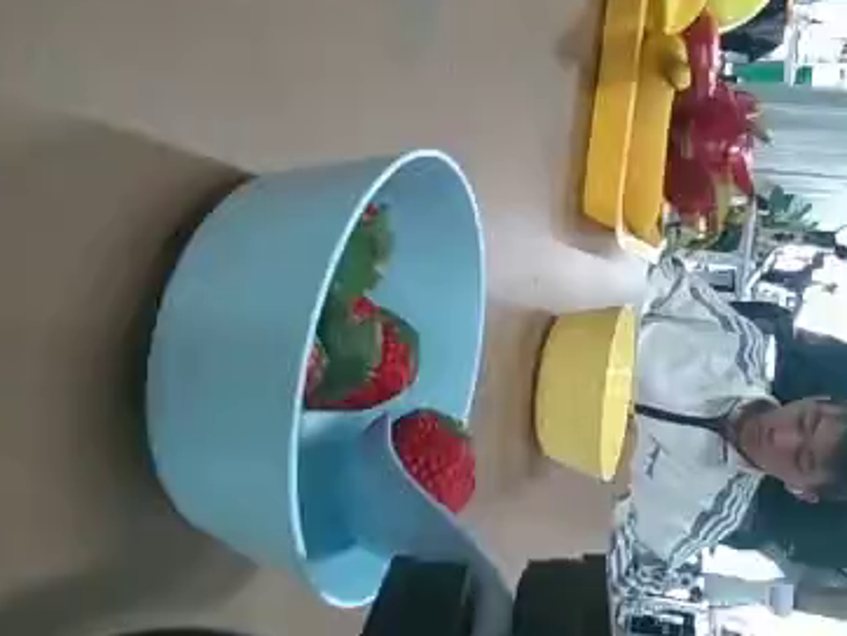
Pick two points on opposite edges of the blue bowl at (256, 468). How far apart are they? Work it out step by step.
Physical size ≈ 9.7 cm
Edge pixels: (234, 546), (399, 156)
Apparent size = √((399 − 234)² + (546 − 156)²) = 423 px
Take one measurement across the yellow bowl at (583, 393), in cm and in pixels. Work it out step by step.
Physical size ≈ 10.1 cm
Edge pixels: (578, 471), (589, 313)
Apparent size = √((589 − 578)² + (471 − 313)²) = 158 px
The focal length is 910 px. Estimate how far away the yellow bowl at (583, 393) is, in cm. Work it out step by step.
Distance from the camera = focal length × physical size / apparent size = 910 × 10.1 / 158 = 58.2 cm
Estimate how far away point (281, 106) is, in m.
0.25
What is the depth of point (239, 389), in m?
0.19
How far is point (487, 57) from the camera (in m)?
0.42
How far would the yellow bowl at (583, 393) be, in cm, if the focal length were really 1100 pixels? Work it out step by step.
Distance from the camera = focal length × physical size / apparent size = 1100 × 10.1 / 158 = 70.3 cm
